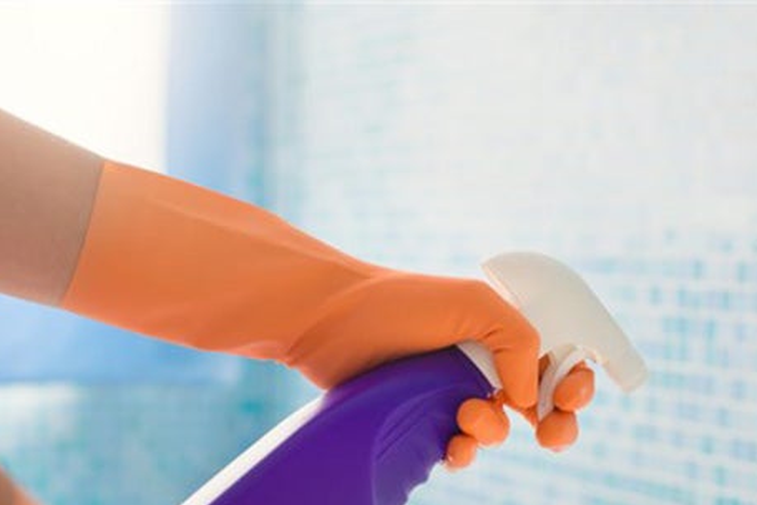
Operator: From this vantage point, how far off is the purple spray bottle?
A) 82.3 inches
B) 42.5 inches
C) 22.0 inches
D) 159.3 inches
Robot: B) 42.5 inches
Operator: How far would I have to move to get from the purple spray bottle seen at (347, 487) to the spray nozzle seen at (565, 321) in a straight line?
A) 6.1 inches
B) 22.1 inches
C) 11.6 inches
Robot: A) 6.1 inches
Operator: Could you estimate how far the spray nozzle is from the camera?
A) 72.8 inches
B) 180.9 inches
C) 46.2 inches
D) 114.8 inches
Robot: C) 46.2 inches
